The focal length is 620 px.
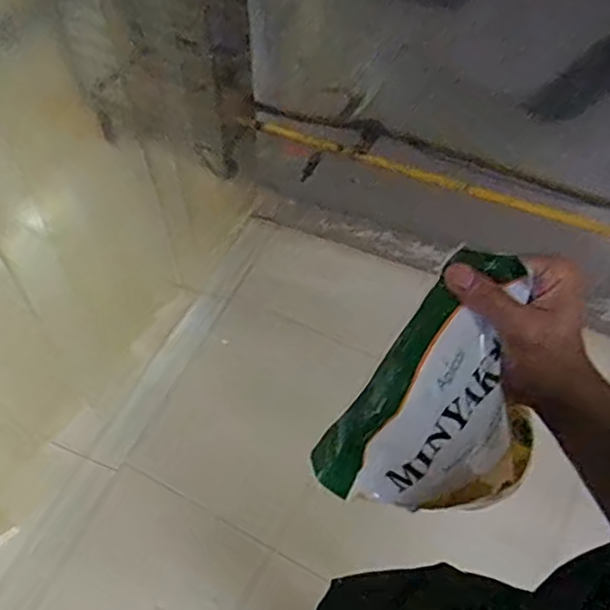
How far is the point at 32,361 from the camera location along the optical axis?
5.299 feet

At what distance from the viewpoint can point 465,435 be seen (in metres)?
0.40

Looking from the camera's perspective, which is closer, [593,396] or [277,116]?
[593,396]

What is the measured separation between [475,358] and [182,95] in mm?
1920

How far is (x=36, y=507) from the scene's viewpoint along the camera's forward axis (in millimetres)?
1549

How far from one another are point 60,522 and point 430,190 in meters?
1.40

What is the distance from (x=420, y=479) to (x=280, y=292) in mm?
1509

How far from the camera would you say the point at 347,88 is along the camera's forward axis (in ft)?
5.92

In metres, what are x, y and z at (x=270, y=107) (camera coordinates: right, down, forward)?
(-0.108, -0.629, 1.966)

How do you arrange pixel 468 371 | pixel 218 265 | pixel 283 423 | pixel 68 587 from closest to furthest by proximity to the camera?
pixel 468 371, pixel 68 587, pixel 283 423, pixel 218 265

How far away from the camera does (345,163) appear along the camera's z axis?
1975mm

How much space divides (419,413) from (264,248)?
1778 mm

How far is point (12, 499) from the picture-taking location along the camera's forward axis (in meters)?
1.52

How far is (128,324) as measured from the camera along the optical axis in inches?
69.98

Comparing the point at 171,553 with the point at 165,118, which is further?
the point at 165,118

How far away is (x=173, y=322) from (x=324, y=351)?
0.46m

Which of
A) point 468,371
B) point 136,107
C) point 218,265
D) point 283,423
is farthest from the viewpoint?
point 136,107

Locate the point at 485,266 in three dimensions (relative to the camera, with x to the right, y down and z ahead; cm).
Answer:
(11.6, -2.4, 39.7)

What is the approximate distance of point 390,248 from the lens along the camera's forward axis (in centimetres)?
217.0

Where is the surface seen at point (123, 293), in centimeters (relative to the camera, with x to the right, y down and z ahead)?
(-52.1, -3.3, 177.6)

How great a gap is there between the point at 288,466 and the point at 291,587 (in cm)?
32.7

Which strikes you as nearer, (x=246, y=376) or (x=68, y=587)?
(x=68, y=587)

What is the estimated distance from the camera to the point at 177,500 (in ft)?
5.23
